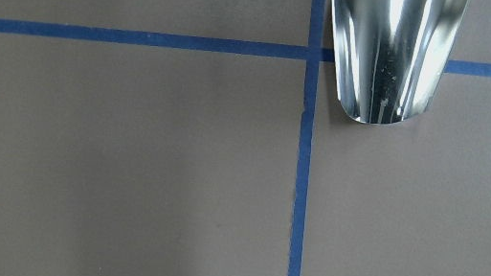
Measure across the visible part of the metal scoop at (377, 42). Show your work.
Real span ≈ 8.5 cm
Opposite edges: (334, 42), (453, 42)
Span in pixels = 453 - 334 = 119 px
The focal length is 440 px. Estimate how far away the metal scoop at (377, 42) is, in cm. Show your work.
Distance = focal length · real span / span in pixels = 440 · 8.5 / 119 = 31.4 cm
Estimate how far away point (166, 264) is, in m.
0.347
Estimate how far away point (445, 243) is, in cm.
35.4
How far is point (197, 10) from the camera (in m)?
0.336
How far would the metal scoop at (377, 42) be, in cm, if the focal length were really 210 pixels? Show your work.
Distance = focal length · real span / span in pixels = 210 · 8.5 / 119 = 15.0 cm
